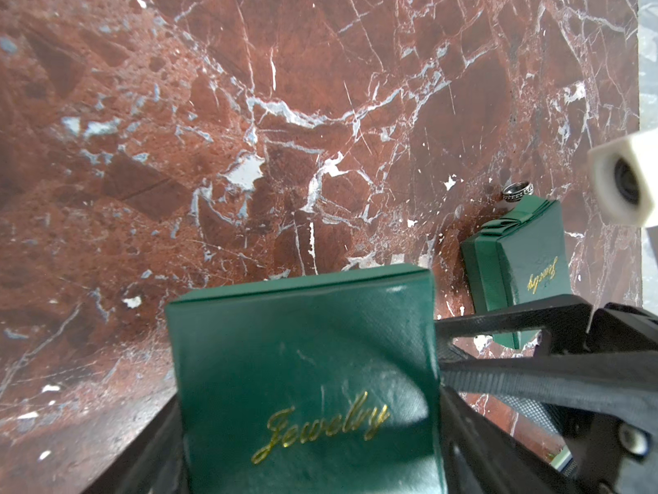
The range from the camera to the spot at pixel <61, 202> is 11.2 cm.
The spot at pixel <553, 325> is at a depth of 14.0 cm.
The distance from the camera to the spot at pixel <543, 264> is 21.8 cm.
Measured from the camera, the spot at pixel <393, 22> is 18.7 cm away.
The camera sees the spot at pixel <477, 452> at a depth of 7.3 cm.
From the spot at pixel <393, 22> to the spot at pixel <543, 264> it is 20.0 cm.
